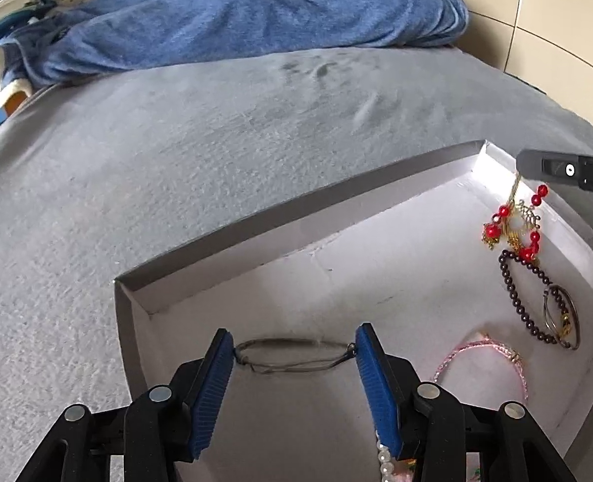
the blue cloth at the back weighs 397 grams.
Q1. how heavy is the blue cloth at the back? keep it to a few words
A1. 397 grams

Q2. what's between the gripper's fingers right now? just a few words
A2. a thin dark bracelet or band

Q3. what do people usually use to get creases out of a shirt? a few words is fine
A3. a hot iron

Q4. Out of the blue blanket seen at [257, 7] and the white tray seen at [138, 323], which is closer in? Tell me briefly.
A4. the white tray

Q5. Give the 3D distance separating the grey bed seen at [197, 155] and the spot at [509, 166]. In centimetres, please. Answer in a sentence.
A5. It comes to 27.6 centimeters.

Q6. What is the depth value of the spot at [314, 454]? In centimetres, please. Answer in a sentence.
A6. The spot at [314, 454] sits about 10.4 centimeters away.

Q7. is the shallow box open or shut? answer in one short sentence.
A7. the box is open, with its contents showing.

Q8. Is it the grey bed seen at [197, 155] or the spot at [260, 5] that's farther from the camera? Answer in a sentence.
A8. The spot at [260, 5] lies farther out.

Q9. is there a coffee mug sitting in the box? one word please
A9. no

